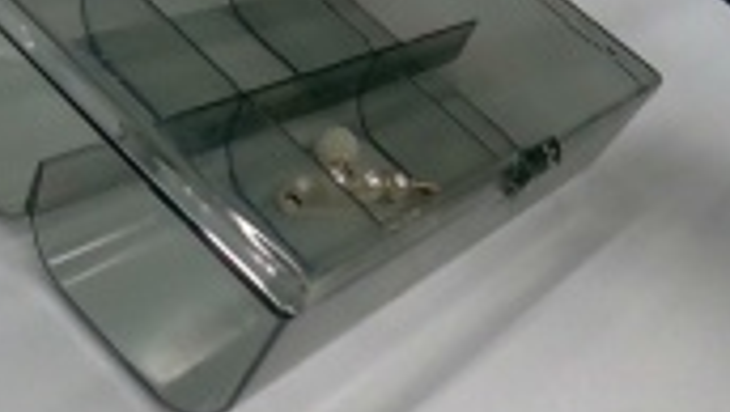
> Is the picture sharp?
No, the picture is blurry and low in detail.
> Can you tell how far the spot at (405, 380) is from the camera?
about 22.5 cm
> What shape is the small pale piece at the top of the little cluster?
It looks round, like a small ball.
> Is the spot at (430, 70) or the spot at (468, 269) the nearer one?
the spot at (468, 269)
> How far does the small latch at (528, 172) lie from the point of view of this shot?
about 23.5 cm
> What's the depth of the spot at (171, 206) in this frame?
about 16.4 cm
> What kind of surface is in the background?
It is a plain, pale whitish-grey surface.
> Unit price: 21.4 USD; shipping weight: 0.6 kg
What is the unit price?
The unit price is 21.4 USD.
